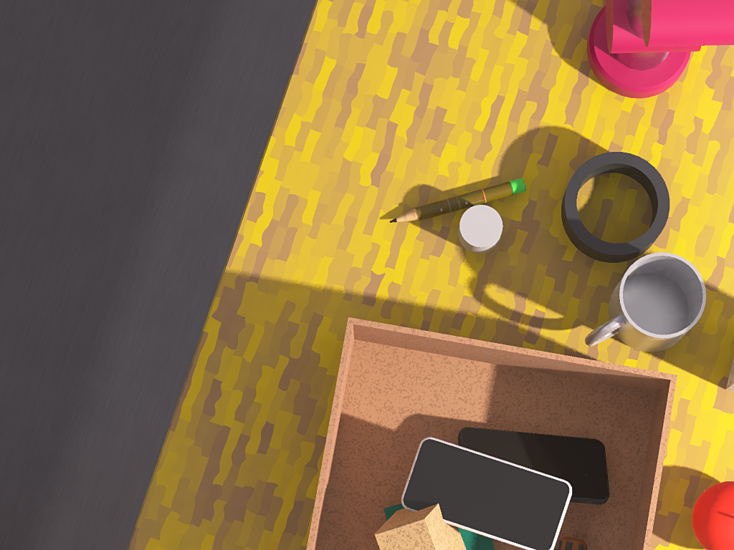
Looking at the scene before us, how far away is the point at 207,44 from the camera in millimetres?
3259

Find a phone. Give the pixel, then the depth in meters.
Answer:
[487,495], 2.336 meters

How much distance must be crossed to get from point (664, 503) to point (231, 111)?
3.404 ft

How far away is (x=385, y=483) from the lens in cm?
241.2

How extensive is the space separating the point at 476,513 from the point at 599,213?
32.4 cm

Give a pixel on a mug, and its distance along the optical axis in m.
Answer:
(654,304), 2.435 m

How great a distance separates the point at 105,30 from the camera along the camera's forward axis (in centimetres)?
326.2

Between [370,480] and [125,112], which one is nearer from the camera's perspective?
[370,480]

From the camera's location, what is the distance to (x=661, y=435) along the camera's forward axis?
7.559ft

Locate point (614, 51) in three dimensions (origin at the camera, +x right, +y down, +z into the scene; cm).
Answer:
(22.3, -20.1, 231.9)

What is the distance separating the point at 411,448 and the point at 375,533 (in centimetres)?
14.1

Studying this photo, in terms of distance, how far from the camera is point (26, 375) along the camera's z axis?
3.199 metres

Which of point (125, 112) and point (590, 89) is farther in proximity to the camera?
point (125, 112)

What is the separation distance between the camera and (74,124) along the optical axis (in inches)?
127.72

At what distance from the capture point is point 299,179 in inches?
96.73

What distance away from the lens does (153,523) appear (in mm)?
2411

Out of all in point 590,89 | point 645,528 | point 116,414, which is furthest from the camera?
point 116,414

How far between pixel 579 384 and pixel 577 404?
0.060ft

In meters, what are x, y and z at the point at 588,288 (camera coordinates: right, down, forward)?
(0.210, 0.013, 2.441)
